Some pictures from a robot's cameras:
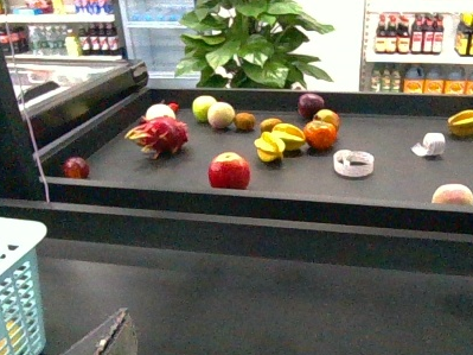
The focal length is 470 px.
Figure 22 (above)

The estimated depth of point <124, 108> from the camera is 156 centimeters.
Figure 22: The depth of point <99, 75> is 164 centimeters.
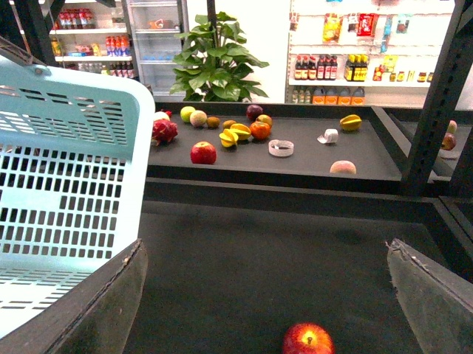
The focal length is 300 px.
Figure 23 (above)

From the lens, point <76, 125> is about 40 centimeters away.
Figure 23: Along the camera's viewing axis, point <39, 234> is 47 centimeters out.
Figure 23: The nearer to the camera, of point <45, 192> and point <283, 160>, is point <45, 192>.
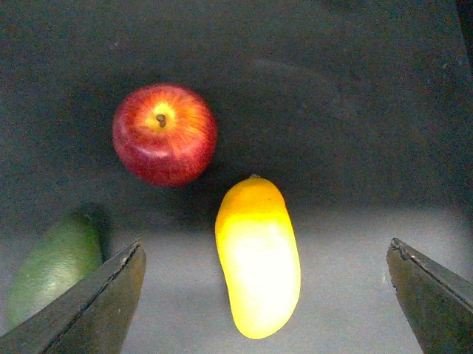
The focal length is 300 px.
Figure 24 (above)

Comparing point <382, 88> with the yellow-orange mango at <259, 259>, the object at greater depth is point <382, 88>.
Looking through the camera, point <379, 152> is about 28 centimeters away.
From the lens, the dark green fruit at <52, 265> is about 19 centimeters away.
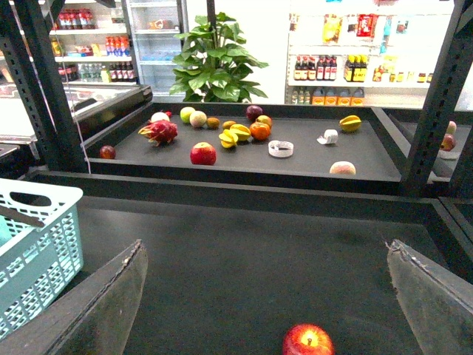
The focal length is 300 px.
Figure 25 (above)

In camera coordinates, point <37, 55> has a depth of 80 centimeters.
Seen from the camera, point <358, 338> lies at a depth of 51 centimeters.
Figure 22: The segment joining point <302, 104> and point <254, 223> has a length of 77 centimeters.
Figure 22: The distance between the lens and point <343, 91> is 150 centimeters.
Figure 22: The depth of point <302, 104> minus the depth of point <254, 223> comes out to 68 centimeters.
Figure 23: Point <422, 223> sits 76 centimeters from the camera.
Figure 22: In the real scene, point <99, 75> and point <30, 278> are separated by 116 centimeters, point to point.
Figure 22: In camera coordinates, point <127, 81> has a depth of 170 centimeters.
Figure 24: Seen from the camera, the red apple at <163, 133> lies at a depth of 21 centimeters.
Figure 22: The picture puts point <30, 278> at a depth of 59 centimeters.
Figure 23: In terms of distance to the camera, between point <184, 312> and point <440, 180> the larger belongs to point <440, 180>.
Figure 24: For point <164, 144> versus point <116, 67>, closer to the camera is point <164, 144>.
